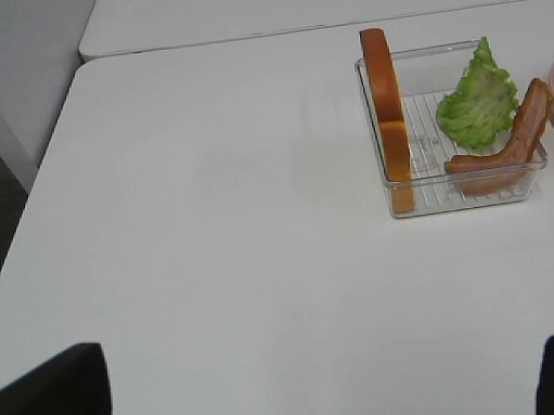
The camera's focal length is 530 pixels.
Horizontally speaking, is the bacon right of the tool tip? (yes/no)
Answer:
yes
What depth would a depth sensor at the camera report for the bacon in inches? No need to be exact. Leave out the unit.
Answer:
18
